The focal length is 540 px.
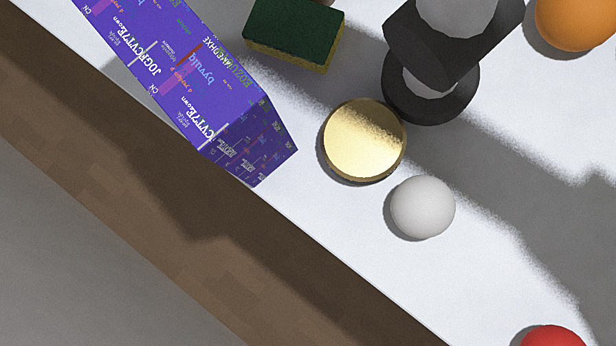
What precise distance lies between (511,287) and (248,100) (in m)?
0.331

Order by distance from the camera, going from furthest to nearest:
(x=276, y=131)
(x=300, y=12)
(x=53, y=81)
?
1. (x=53, y=81)
2. (x=300, y=12)
3. (x=276, y=131)

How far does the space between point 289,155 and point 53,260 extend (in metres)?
0.542

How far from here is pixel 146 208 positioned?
128.2 cm

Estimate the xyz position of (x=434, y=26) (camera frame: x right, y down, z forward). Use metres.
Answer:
(0.089, -0.103, 0.375)

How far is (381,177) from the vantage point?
0.520 m

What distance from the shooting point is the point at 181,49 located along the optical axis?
374mm

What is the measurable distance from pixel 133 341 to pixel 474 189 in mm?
569

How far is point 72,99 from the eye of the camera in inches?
52.73

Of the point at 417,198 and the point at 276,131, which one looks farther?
the point at 417,198

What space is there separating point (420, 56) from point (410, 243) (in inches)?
8.24

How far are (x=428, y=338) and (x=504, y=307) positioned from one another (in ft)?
2.311

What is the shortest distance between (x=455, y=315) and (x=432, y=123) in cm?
19.1

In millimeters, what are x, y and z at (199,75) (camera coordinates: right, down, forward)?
(-75, -68, 370)

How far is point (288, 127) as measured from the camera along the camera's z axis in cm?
56.8

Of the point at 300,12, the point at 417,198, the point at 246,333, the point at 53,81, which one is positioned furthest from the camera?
the point at 53,81

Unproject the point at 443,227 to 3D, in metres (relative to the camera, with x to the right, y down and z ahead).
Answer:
(0.125, 0.050, 0.494)

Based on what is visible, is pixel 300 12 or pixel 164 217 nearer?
pixel 300 12

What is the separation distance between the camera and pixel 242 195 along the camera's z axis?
1266 mm

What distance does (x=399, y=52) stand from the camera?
43.3 cm

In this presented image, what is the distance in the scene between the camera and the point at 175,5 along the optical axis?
1.243 ft

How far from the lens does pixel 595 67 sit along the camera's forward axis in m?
0.548
